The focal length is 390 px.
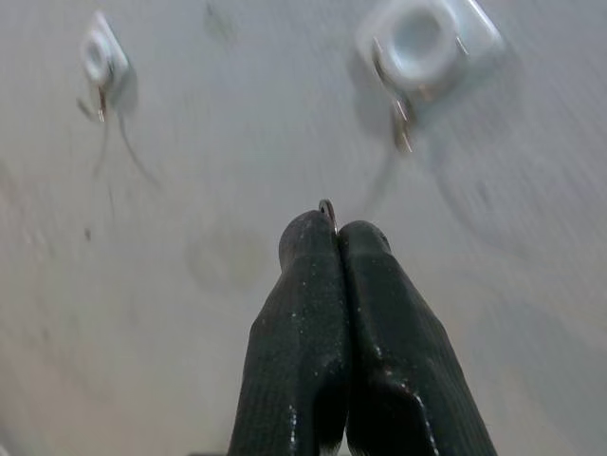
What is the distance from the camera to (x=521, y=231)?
0.146 metres

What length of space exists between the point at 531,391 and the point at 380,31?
0.524 feet

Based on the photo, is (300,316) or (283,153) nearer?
(300,316)

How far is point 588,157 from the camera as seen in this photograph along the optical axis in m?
0.129

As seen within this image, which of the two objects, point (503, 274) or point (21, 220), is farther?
point (21, 220)

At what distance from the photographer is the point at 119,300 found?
1.065ft

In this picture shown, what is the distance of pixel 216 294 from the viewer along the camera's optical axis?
9.93 inches

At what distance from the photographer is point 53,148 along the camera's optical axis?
1.026 feet

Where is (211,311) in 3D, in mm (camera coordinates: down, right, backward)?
(60, -62, -260)

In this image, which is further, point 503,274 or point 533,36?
point 503,274

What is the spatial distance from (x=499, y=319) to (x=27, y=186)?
40.6 cm

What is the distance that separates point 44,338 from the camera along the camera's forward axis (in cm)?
45.9

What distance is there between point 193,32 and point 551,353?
0.744ft

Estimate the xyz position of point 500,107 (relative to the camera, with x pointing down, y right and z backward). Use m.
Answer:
(-0.042, 0.072, -0.139)

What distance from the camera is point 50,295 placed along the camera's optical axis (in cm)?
41.0

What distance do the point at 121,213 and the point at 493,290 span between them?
0.252m

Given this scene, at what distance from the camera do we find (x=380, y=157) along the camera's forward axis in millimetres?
168

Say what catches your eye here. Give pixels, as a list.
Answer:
- key ring [327, 209]
